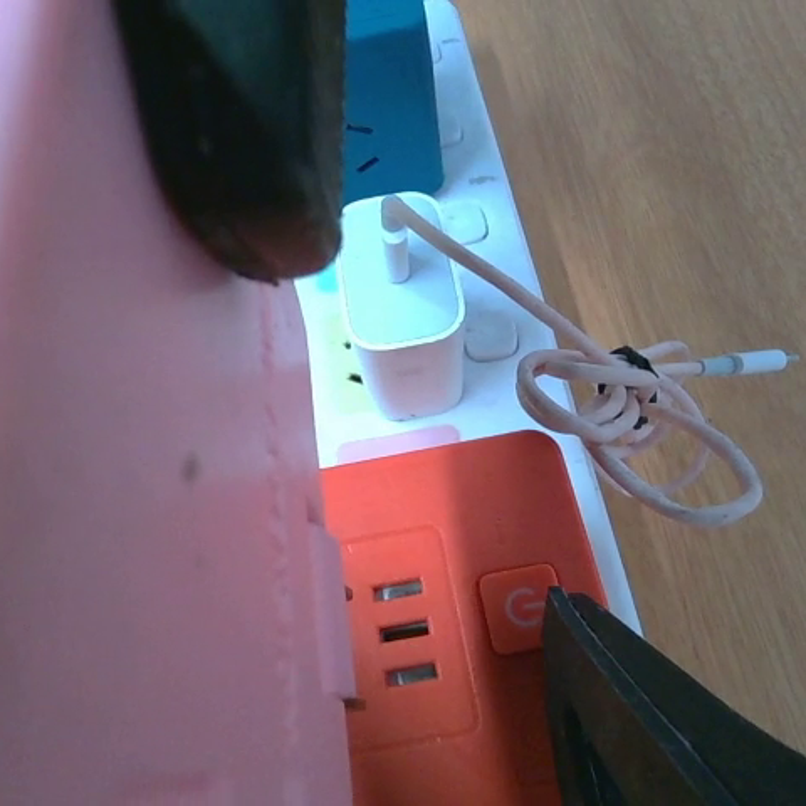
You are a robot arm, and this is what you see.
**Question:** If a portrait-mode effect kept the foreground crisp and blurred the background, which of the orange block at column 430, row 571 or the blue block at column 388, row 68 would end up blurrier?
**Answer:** The blue block

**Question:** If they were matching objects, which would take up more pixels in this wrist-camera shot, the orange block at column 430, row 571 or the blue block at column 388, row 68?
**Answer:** The orange block

